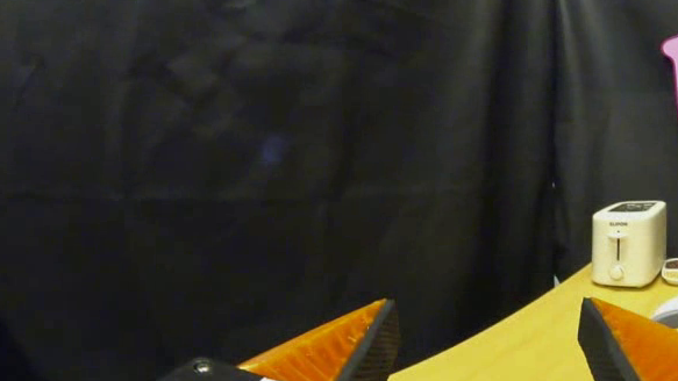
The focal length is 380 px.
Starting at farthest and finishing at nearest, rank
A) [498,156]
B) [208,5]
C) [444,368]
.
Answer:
1. [498,156]
2. [208,5]
3. [444,368]

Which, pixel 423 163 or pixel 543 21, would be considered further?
pixel 543 21

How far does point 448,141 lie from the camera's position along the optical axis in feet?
2.152

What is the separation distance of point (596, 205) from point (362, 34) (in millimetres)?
708

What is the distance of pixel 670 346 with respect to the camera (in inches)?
2.76

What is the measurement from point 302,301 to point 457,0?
695 millimetres

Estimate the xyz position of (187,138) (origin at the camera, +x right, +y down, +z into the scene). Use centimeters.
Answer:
(-21.5, -6.8, 48.3)

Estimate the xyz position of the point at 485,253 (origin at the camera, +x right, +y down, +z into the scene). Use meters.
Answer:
(0.290, 0.154, 0.714)

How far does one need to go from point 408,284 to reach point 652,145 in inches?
25.00

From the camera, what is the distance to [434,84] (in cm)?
63.3

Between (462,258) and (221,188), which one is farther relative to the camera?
(462,258)

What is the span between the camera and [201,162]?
49.4 centimetres

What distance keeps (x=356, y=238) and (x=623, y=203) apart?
21.62 inches

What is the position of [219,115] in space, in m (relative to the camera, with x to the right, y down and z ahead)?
(-0.174, -0.107, 0.497)

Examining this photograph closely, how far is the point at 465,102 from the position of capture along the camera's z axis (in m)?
0.667

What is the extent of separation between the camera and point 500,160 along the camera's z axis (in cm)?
73.3

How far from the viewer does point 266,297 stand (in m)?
0.538

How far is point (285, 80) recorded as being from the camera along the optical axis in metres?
0.526

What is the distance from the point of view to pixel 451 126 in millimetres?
657

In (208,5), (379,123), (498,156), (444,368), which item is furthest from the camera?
(498,156)

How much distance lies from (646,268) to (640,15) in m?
0.674

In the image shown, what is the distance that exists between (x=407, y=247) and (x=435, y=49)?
0.413 meters

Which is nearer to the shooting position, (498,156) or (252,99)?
(252,99)
